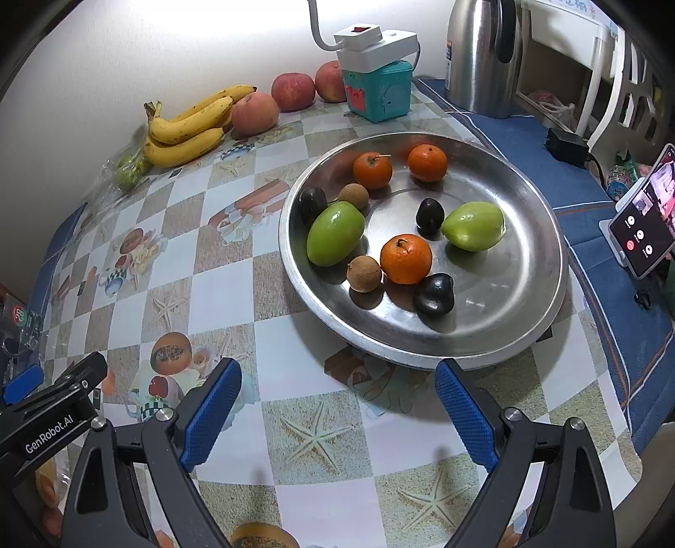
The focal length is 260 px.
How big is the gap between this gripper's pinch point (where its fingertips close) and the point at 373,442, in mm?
65

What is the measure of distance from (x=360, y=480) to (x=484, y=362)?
10.5cm

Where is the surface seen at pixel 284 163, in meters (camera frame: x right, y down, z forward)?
(-0.061, -0.150, 0.276)

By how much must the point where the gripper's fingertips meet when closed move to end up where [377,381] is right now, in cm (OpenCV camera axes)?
(2.6, 2.3, 3.1)

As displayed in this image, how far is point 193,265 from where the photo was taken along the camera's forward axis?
23.1 cm

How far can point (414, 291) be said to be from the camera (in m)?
0.18

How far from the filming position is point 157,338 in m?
0.20

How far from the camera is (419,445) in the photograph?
136 mm

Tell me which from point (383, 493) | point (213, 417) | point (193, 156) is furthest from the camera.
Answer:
point (193, 156)

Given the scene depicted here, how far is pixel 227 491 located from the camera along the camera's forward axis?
133mm

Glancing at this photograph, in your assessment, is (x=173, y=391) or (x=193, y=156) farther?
(x=193, y=156)

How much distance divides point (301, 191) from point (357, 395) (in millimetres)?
167

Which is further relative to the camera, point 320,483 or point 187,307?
point 187,307

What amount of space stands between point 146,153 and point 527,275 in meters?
0.56

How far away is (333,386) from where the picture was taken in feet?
0.53

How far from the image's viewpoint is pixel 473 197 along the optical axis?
0.712ft

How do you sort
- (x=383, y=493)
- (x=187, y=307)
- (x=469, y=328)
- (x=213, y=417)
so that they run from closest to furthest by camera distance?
(x=213, y=417) → (x=383, y=493) → (x=469, y=328) → (x=187, y=307)

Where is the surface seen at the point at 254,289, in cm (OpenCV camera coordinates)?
(-6.7, 0.0, 20.6)

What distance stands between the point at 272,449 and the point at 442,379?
12.2 cm

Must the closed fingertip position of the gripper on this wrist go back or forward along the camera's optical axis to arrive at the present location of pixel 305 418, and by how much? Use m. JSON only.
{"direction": "forward", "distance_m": 0.026}

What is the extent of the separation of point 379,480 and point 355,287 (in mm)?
132

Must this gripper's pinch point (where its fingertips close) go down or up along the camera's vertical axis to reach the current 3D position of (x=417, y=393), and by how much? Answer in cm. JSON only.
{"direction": "down", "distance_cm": 3.1}

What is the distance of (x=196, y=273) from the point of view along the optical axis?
22.5 cm

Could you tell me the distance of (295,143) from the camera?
0.963 feet

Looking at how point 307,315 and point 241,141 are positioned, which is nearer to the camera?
point 307,315

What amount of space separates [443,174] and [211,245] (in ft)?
0.78

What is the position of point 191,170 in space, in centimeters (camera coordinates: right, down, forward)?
(-21.5, -17.8, 31.2)
